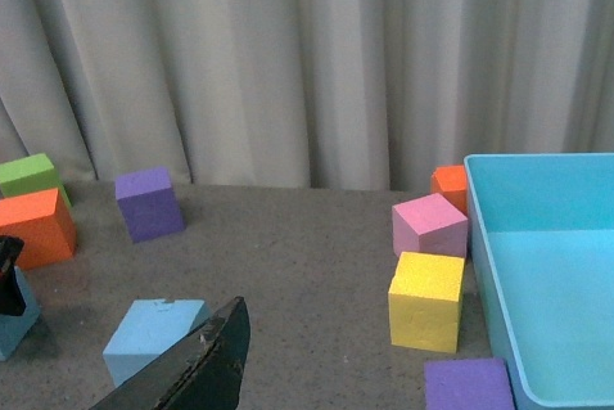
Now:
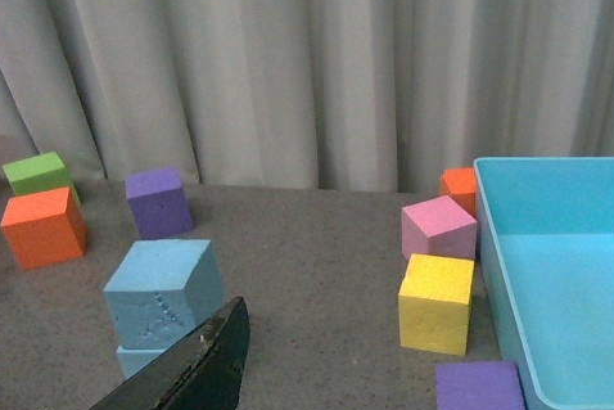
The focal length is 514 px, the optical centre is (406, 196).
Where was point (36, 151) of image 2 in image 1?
[25, 152]
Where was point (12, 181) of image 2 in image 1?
[0, 183]
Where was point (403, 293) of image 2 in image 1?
[393, 291]
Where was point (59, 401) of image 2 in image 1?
[48, 404]
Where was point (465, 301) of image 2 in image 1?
[455, 298]
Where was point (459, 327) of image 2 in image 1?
[449, 324]
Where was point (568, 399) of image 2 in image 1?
[557, 395]
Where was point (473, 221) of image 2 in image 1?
[464, 219]
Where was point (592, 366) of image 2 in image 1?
[583, 363]
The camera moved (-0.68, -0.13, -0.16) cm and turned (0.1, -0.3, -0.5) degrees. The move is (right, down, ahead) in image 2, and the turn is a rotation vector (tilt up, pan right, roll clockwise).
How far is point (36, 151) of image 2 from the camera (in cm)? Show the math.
Same point in image 1: (25, 152)
Lens distortion: small
Without the rotation = (25, 152) rotated by (-0.1, 0.3, 0.5) degrees = (30, 150)
Parallax in x = 30 - 36 = -6 px, too small to triangulate
Depth: about 71.6 cm
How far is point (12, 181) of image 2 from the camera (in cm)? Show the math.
Same point in image 1: (0, 183)
Lens distortion: too large to triangulate
Depth: about 61.9 cm
